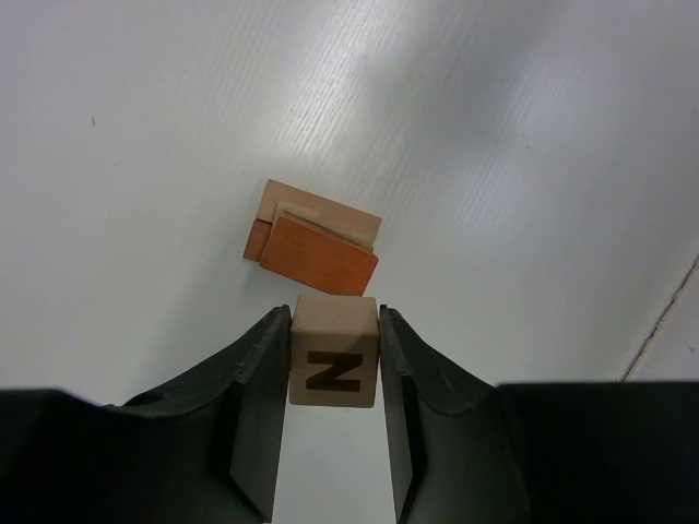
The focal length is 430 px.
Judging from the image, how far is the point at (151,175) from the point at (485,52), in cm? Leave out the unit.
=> 26.6
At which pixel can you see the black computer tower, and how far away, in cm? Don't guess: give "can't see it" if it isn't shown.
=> can't see it
